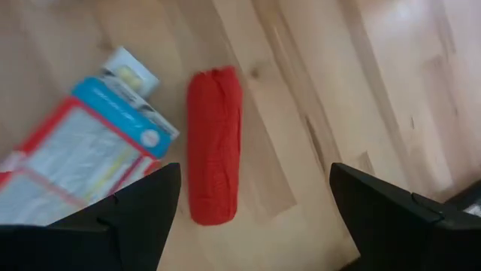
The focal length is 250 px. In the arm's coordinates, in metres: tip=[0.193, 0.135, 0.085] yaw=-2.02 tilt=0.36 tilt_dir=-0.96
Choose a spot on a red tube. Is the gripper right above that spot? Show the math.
Red tube: pixel (214, 143)
Spot straight below the gripper: (235, 155)
Offset right in the picture ≈ -0.016 m
Offset up in the picture ≈ 0.010 m
Picture right, in the arm's axes = (cos(yaw), sin(yaw)) = (cos(-2.02), sin(-2.02)) = (-0.434, -0.901)
Picture up, in the arm's axes = (-sin(yaw), cos(yaw)) = (0.901, -0.434)
Move = offset right × picture right + offset up × picture up = -0.016 × (-0.434, -0.901) + 0.010 × (0.901, -0.434) = (0.016, 0.010) m
Goal = tip + move = (0.193, 0.135) + (0.016, 0.010) = (0.209, 0.145) m
Length of the move = √(0.016² + 0.010²) = 0.019 m
Lined up (within 0.02 m)? 0.019 < 0.02, so yes
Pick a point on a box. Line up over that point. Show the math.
Box: pixel (83, 165)
Spot straight below the gripper: (235, 155)
Offset right in the picture ≈ -0.102 m
Offset up in the picture ≈ -0.003 m
Picture right, in the arm's axes = (cos(yaw), sin(yaw)) = (cos(-2.02), sin(-2.02)) = (-0.434, -0.901)
Picture up, in the arm's axes = (-sin(yaw), cos(yaw)) = (0.901, -0.434)
Move = offset right × picture right + offset up × picture up = -0.102 × (-0.434, -0.901) + (-0.003) × (0.901, -0.434) = (0.042, 0.093) m
Goal = tip + move = (0.193, 0.135) + (0.042, 0.093) = (0.235, 0.228) m
Length of the move = √(0.042² + 0.093²) = 0.102 m
Lined up already (within 0.02 m)? 0.102 ≥ 0.02, so no
